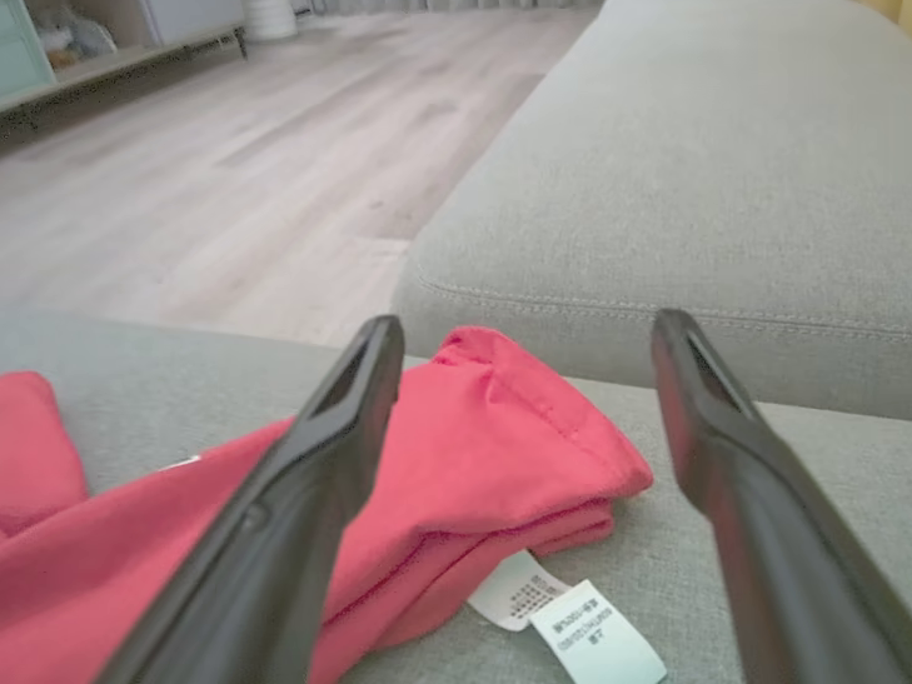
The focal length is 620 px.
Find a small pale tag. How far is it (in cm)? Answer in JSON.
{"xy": [521, 585], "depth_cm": 20.1}
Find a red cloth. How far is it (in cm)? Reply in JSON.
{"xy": [509, 463], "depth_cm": 21.4}
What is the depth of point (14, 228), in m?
1.403
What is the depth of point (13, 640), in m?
0.169
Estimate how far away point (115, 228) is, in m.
1.362
